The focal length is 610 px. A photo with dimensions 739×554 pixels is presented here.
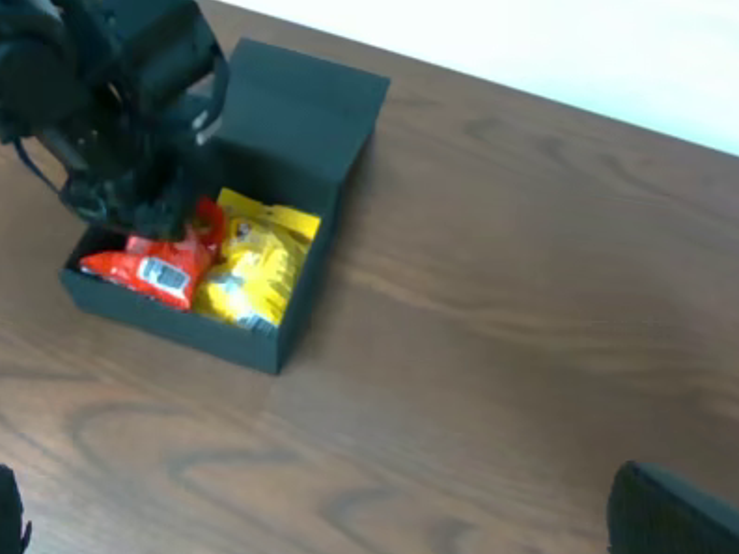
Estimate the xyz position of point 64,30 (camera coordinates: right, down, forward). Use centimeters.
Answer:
(-15.4, -12.5, 29.2)

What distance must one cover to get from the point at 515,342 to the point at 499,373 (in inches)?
1.57

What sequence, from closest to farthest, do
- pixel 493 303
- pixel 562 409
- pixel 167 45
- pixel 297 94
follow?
pixel 167 45 → pixel 562 409 → pixel 493 303 → pixel 297 94

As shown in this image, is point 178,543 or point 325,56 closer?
point 178,543

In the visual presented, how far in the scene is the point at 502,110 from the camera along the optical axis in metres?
0.773

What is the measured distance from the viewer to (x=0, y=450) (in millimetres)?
479

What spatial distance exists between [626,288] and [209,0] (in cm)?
63.4

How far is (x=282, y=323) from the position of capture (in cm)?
49.9

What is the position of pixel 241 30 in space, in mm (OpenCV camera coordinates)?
(-168, -322, 780)

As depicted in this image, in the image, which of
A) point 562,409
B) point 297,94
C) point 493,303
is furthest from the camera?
point 297,94

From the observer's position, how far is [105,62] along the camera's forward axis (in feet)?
1.095

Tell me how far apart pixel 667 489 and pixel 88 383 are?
529mm

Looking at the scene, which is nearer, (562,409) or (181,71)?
(181,71)

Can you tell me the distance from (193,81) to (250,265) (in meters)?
0.212

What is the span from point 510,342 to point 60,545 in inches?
17.31

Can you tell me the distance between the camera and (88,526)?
46.4cm

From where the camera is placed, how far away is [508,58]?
2.546 ft

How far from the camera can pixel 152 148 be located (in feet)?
1.341

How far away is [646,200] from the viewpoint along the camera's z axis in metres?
0.732

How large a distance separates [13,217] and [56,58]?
14.29 inches

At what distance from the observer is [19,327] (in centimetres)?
53.4

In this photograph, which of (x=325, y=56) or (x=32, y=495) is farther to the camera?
(x=325, y=56)

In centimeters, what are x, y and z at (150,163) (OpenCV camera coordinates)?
(-15.4, -8.0, 41.1)
